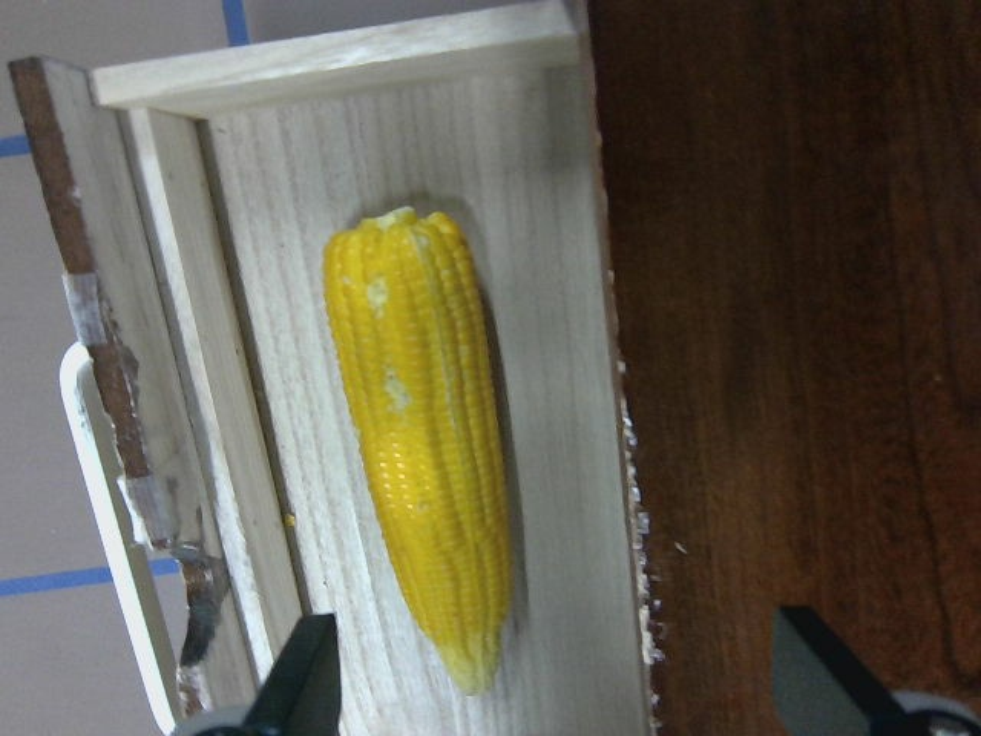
Q: Is the corn further left than the gripper is?
A: Yes.
Q: Does the end effector need a leftward or rightward shift to align with the box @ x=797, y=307?
A: Right.
Q: Teleop check: in the wrist view, should I jog up or down to line up with the corn, and how far?
A: Up 0.9 cm.
Q: I need the distance between the fingertips and the drawer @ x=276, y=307.
A: Around 16.2 cm.
Q: Along the gripper's forward direction, how far do the fingertips have left to the corn?
A: Around 7.6 cm.
Q: camera image wise should i go up or down to be aiming at the box
A: Up.
